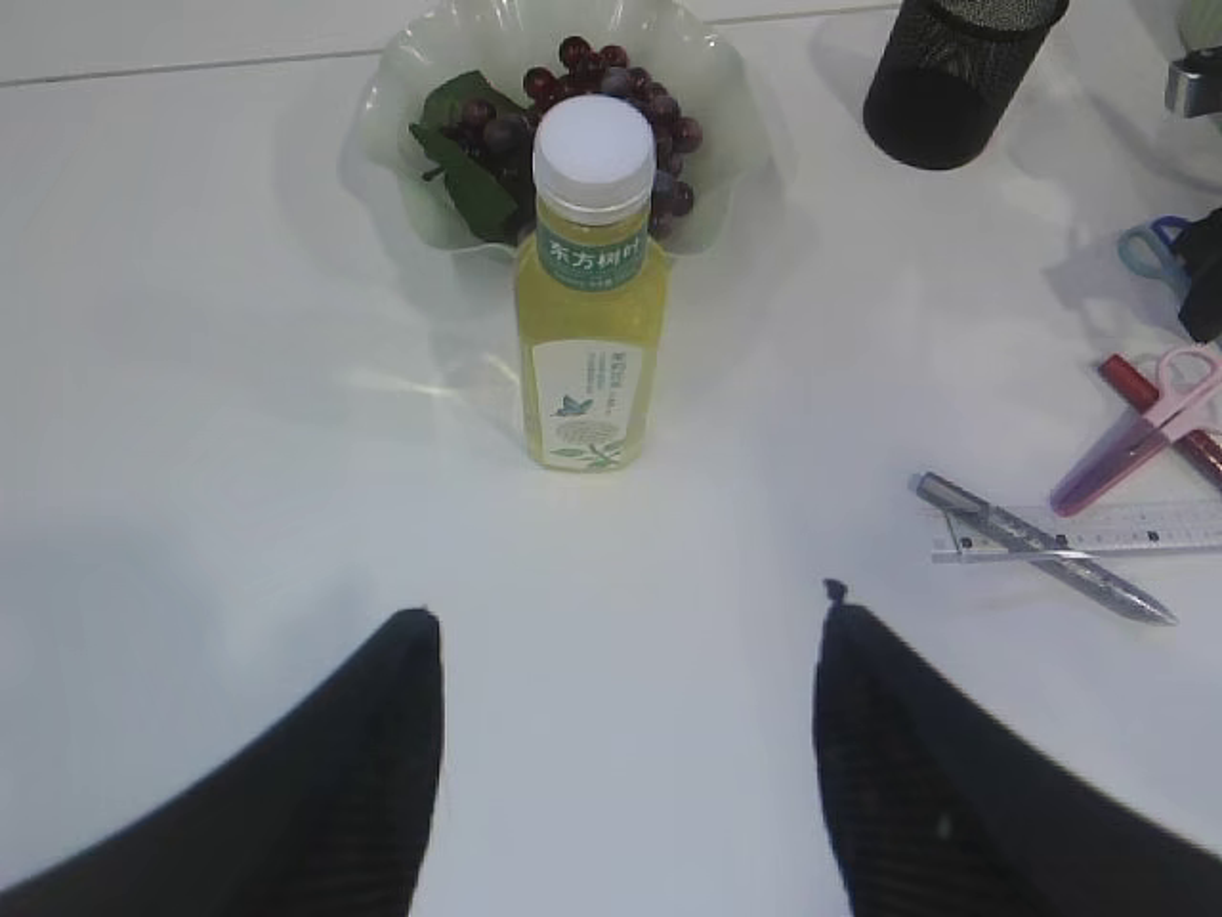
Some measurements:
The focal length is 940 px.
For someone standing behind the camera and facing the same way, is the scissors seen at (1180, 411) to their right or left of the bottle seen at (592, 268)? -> right
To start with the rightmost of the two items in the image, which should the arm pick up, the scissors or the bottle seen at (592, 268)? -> the scissors
